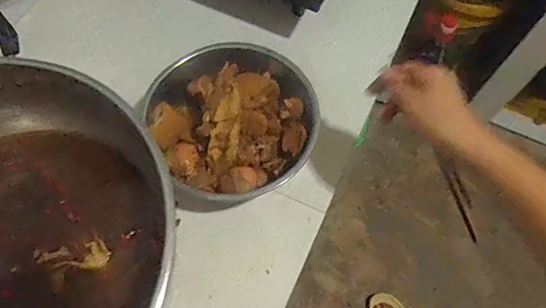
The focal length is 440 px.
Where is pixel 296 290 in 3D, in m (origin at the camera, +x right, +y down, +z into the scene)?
(0.069, 0.392, 1.261)

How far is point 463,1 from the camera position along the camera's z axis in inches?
49.10

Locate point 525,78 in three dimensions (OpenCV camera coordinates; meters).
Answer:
(0.856, -0.255, 1.488)

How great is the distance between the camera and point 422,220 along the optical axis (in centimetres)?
134.4

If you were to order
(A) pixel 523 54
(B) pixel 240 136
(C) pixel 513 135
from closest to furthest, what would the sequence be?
(B) pixel 240 136, (A) pixel 523 54, (C) pixel 513 135

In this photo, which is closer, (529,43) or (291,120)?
(291,120)

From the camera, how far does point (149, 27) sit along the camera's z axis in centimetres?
68.3

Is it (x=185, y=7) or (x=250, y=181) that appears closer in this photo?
(x=250, y=181)

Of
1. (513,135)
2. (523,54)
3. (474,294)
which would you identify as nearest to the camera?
(474,294)

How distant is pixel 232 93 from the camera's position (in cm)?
53.2

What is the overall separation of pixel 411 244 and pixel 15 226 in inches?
45.76

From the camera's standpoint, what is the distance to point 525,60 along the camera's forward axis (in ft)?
4.702

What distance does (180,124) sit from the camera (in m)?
0.565

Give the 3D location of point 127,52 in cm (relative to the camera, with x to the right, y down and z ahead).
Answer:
(-21.7, -15.1, 65.6)

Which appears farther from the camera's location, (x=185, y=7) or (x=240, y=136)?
(x=185, y=7)

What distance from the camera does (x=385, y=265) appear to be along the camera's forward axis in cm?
138.4

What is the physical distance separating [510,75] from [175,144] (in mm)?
1377

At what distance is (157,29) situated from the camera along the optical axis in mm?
675

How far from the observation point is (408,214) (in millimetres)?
1361

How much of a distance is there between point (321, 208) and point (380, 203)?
86.5 centimetres

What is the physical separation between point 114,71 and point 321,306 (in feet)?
2.993

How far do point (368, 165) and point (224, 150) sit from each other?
36.58 inches

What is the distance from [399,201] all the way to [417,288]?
269 millimetres
